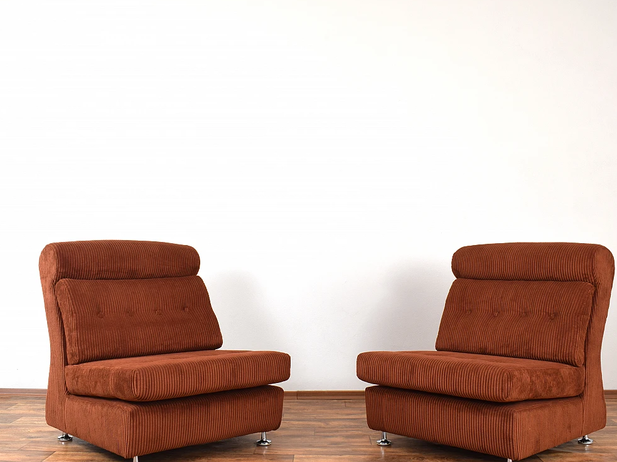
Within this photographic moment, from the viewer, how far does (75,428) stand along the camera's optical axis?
3.11 meters

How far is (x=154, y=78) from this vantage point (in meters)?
4.72

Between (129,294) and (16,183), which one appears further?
(16,183)

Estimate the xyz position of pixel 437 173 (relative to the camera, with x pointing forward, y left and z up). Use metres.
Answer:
(4.65, -0.91, 0.40)

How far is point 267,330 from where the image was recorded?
4.61 metres

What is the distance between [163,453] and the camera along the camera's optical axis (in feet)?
10.4

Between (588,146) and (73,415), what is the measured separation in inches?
148

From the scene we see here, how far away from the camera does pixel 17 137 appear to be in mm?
4742

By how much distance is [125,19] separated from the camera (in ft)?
15.6

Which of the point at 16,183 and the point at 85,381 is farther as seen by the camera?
the point at 16,183

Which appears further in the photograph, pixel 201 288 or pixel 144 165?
pixel 144 165

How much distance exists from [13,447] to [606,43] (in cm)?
453

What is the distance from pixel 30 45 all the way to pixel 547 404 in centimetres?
415

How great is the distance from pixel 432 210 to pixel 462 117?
0.70 metres

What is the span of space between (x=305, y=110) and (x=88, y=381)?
2488mm

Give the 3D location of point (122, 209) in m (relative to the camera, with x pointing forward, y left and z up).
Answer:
(4.69, 1.32, 0.15)

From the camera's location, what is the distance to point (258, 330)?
4616 millimetres

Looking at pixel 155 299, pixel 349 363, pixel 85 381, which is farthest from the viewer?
pixel 349 363

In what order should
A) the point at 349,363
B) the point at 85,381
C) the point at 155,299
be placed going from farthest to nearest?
the point at 349,363, the point at 155,299, the point at 85,381

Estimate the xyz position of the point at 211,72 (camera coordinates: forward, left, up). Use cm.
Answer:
(471, 69, 113)

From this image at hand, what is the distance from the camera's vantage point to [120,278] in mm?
3556

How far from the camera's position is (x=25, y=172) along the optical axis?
4.72m

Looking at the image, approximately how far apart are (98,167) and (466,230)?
2641 mm
